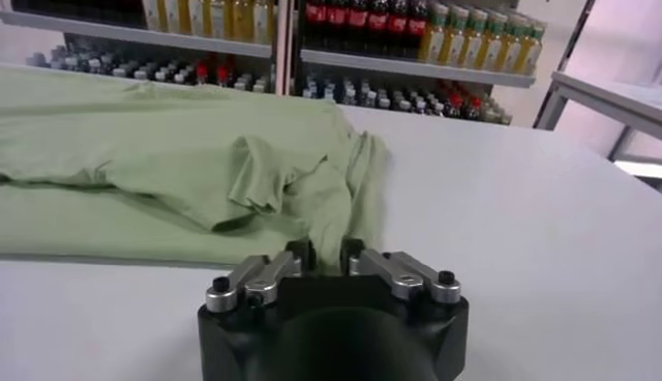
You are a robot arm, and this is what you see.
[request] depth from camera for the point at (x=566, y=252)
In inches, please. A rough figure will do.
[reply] Approx. 10 in.
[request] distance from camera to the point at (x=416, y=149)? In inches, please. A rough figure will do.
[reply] Approx. 15 in.
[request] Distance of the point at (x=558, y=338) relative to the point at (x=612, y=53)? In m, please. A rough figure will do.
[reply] Approx. 2.31 m.
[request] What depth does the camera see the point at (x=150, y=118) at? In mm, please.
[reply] Approx. 381 mm.
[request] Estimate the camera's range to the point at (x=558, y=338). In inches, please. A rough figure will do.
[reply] Approx. 7 in.
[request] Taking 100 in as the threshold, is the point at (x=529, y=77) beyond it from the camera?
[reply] No.
